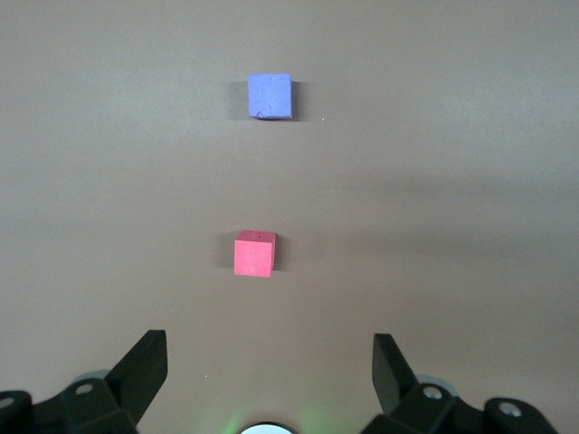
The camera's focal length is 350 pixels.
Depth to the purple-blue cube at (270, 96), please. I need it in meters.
Approx. 0.507 m
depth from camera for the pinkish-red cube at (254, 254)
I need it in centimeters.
Approx. 56.2 cm
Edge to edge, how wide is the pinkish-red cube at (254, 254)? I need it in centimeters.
Approx. 6.7 cm
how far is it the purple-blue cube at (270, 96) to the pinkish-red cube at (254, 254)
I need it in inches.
Approx. 9.5 in
